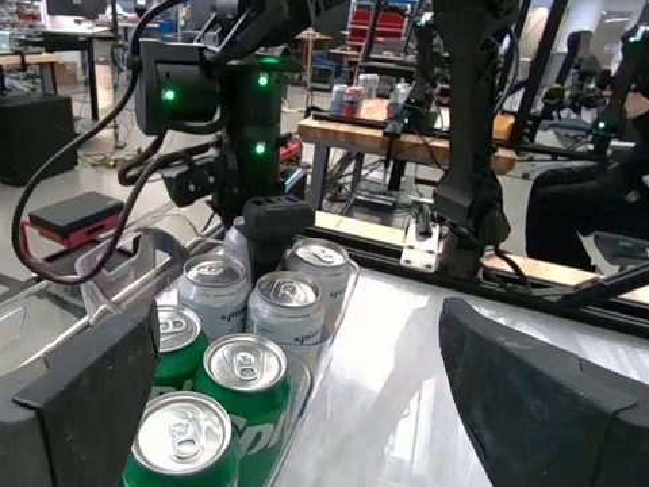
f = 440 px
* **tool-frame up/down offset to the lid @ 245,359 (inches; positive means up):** -4.4
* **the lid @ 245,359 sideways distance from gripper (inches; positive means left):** 0.8
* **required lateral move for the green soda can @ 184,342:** left
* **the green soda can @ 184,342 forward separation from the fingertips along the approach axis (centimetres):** 16.0
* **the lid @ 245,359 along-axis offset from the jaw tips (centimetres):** 14.7
